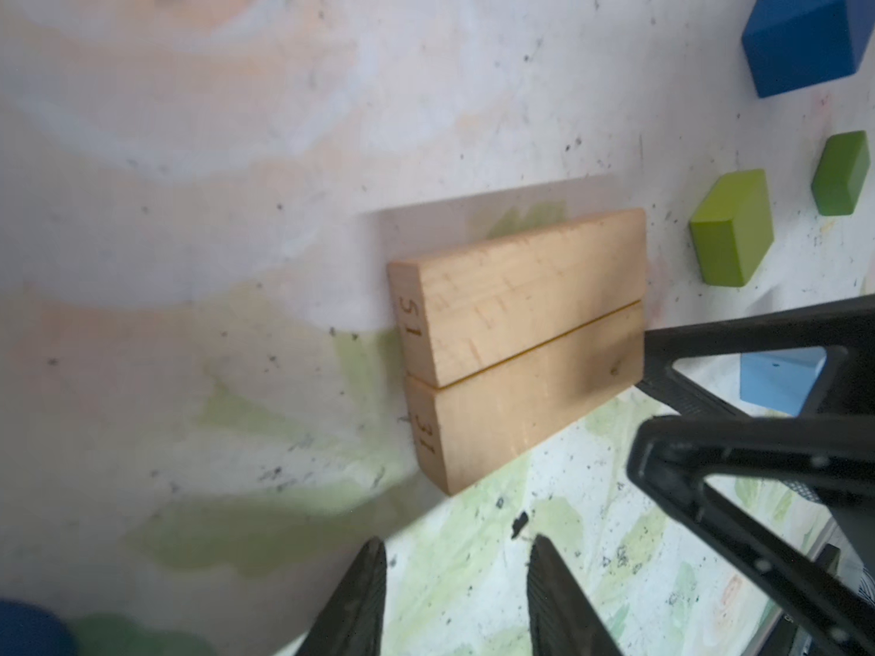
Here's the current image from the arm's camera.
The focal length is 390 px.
Before I pick it up, is the darker green cube at (838, 174) wider than 38 mm? True or false?
Answer: False
Farther one, the lime-green wooden cube at (732, 228) or the darker green cube at (838, 174)?
Answer: darker green cube
Guess how far the dark blue cube at (806, 44) is from the lens. Answer in millimetres. Digits only.
Answer: 145
